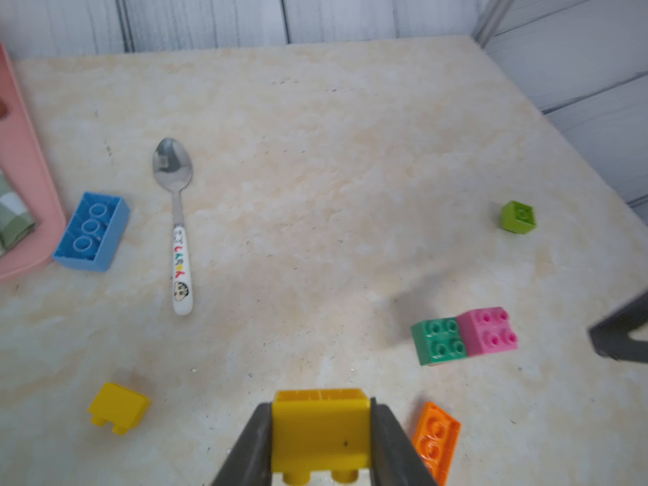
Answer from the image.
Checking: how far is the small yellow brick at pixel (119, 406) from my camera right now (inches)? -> 8.2 in.
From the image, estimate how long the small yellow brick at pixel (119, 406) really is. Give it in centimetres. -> 3.9 cm.
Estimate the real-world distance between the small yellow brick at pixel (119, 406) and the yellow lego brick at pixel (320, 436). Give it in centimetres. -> 20.4 cm.
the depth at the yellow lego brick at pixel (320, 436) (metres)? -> 0.084 m.
